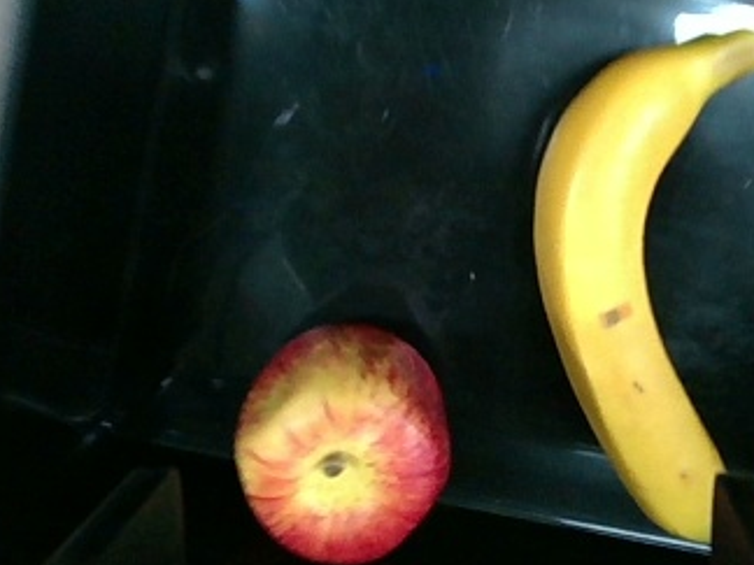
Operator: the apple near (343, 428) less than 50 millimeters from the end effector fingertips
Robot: No
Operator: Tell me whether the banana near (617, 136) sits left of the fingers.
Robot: No
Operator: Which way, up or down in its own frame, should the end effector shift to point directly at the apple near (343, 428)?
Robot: It's down.
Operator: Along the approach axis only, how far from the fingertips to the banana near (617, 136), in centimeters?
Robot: 13.5 centimeters along the approach axis.
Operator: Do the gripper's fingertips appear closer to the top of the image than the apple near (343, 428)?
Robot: No.
